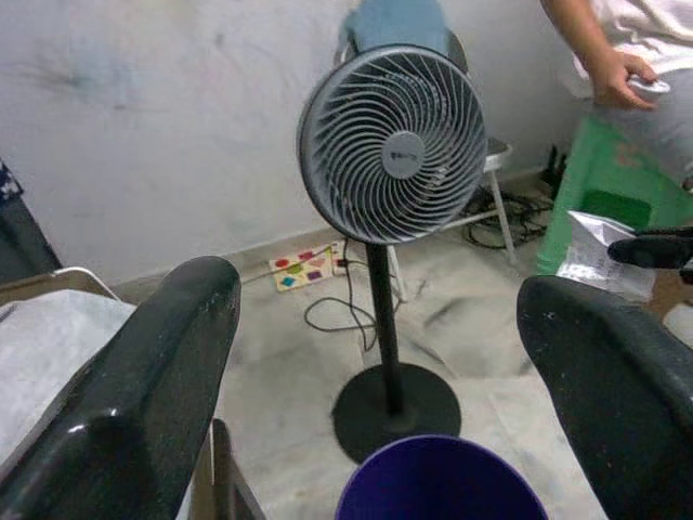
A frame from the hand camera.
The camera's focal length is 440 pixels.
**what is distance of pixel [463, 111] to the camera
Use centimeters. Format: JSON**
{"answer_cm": 60.4}

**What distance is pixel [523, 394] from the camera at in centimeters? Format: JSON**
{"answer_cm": 105.5}

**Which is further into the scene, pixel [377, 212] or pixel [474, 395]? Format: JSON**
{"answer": "pixel [474, 395]"}

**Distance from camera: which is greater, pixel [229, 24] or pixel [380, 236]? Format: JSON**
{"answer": "pixel [229, 24]"}

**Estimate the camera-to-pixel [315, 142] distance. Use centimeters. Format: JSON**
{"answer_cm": 55.3}

